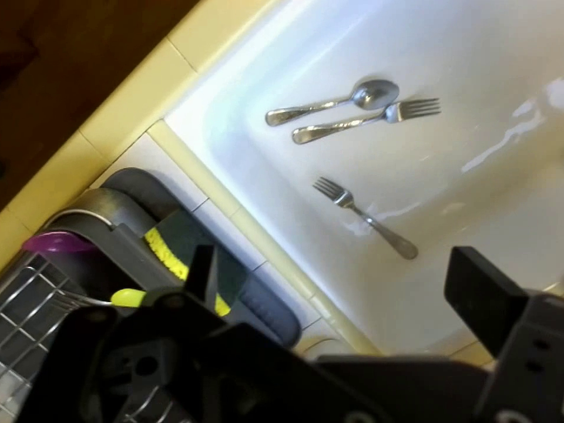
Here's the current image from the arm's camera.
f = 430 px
**Question:** Where along the depth axis is the cream-white sink near (486,200), counting from the camera (centimetres)? Format: JSON
**Answer:** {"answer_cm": 67.7}

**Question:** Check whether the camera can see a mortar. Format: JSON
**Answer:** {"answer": false}

**Question:** Give the pixel coordinates of a silver fork. Format: JSON
**Answer:** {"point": [376, 224]}

